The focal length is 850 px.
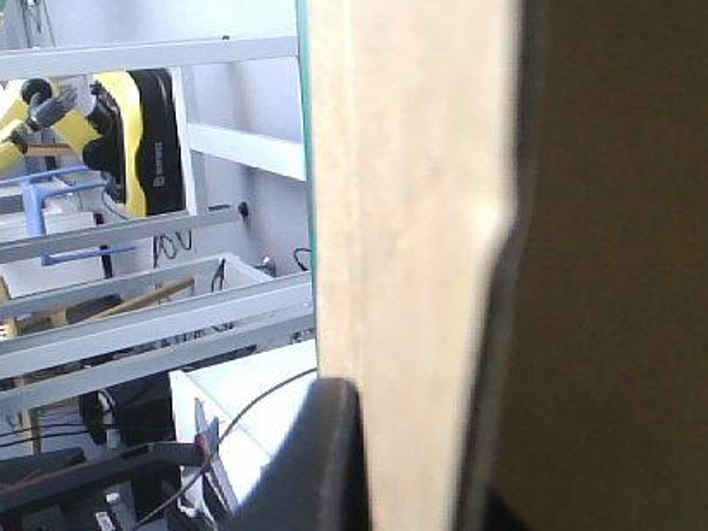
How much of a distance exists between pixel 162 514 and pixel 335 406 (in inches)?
73.08

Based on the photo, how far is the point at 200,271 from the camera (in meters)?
3.117

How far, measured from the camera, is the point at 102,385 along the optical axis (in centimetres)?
196.3

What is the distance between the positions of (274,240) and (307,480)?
278.4 centimetres

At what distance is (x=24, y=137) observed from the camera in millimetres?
3154

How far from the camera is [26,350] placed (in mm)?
1747

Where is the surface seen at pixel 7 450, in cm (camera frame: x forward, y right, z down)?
(200.7, -79.4, 42.3)

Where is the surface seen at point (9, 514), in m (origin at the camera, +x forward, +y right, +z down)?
(1.436, -0.562, 0.405)

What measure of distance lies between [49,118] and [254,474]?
6.921 ft

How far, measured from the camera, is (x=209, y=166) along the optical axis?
3.277 metres

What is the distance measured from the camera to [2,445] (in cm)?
198.7

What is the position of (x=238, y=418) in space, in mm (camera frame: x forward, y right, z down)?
(1493, -199, 263)

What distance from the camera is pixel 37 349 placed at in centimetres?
175.7

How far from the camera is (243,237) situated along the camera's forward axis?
10.185 ft

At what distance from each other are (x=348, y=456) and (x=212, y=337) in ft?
6.373

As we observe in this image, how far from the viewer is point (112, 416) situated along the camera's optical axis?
88.35 inches
